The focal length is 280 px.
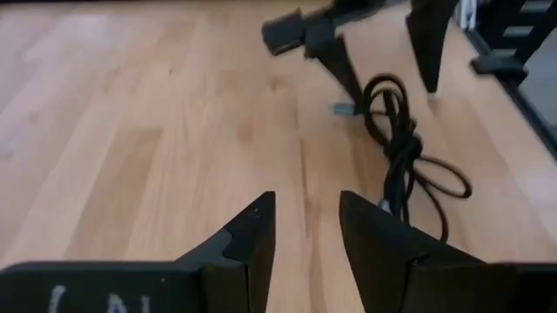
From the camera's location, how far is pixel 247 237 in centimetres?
7.0

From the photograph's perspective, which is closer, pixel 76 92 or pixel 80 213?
pixel 80 213

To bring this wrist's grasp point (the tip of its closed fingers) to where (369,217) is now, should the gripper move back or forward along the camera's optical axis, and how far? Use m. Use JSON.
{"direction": "back", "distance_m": 0.029}

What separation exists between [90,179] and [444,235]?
0.305 m

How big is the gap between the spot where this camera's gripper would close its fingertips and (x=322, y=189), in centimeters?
13.7

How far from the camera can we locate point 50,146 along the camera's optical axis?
0.280 m

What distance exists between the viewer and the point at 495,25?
497 mm

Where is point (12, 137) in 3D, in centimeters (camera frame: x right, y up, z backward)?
(-27.7, 2.2, -28.8)

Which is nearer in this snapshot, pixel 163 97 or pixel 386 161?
pixel 386 161

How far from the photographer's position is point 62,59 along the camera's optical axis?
367 mm

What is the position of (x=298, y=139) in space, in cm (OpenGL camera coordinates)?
(1.7, 1.9, -27.8)

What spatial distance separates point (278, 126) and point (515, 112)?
25.0 centimetres

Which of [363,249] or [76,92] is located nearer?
[363,249]

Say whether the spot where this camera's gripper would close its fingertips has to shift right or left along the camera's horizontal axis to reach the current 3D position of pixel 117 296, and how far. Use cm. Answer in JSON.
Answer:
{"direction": "left", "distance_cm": 3.1}

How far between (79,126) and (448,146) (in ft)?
1.231

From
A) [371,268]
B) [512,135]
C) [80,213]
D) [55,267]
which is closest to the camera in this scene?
[55,267]

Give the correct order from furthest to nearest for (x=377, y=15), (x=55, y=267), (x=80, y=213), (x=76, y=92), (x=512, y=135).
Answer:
(x=377, y=15), (x=76, y=92), (x=512, y=135), (x=80, y=213), (x=55, y=267)

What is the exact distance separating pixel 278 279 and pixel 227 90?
212 millimetres

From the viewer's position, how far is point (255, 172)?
25.6 cm

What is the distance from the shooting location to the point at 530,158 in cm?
25.8

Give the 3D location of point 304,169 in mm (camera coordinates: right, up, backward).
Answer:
(21, -10, -256)

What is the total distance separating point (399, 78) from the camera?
1.079 ft

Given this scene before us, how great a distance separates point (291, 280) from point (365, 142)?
5.77 inches

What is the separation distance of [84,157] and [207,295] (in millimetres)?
293

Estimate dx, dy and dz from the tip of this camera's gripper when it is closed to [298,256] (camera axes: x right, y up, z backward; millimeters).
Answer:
(3, -54, -101)

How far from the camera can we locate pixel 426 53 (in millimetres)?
224

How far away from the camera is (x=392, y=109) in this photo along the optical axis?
0.858 ft
